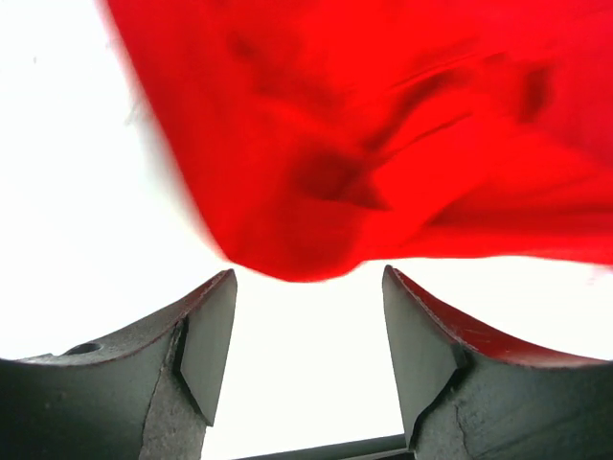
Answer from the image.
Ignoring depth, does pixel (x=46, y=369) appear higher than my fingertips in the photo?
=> no
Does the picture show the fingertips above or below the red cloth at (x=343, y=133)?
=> below
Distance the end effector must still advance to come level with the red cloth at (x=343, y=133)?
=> 11 centimeters
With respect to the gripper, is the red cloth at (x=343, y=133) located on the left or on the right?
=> right
